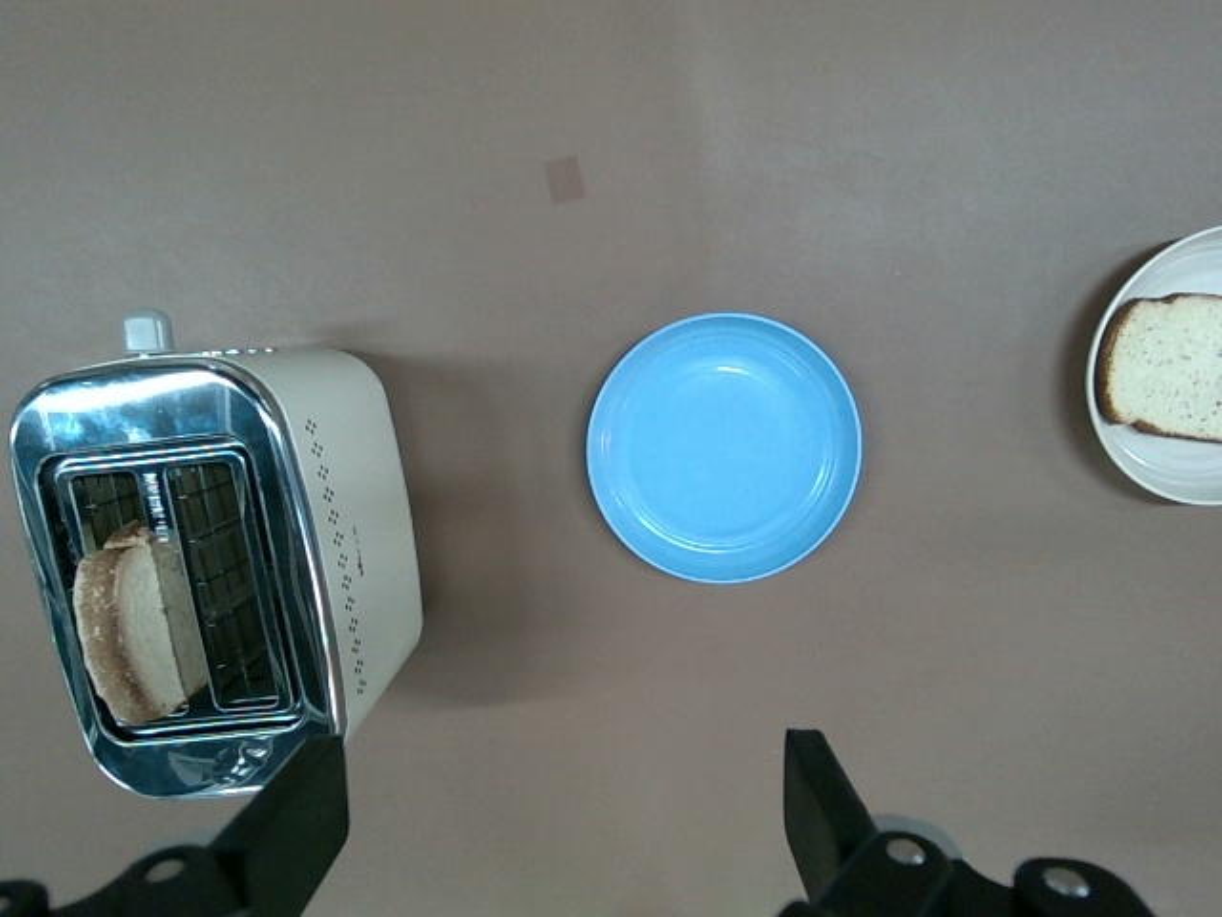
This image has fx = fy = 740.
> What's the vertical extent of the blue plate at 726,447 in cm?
approx. 1.9 centimeters
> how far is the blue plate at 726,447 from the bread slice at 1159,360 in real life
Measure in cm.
approx. 31.3 centimeters
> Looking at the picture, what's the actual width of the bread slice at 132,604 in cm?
approx. 5.7 centimeters
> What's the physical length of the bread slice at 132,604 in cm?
approx. 9.8 centimeters
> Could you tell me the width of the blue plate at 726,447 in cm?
approx. 19.8 centimeters
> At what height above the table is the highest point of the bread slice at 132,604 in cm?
approx. 22.6 centimeters
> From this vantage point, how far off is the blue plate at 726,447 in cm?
approx. 54.9 centimeters
